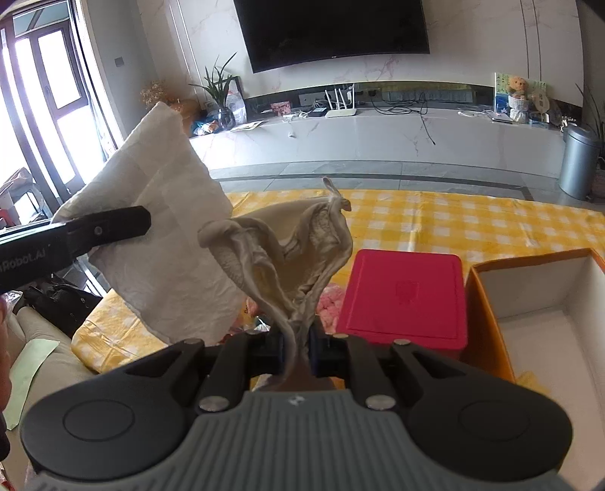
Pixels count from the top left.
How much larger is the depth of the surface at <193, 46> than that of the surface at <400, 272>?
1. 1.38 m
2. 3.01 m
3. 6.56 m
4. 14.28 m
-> 1. 1.38 m
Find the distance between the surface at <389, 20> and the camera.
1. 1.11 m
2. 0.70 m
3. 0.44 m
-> 1. 1.11 m
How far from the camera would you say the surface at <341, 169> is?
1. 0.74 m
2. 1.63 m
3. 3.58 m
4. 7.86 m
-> 2. 1.63 m
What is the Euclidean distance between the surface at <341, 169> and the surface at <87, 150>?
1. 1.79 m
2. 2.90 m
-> 2. 2.90 m
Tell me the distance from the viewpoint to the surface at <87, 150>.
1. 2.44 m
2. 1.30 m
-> 1. 2.44 m
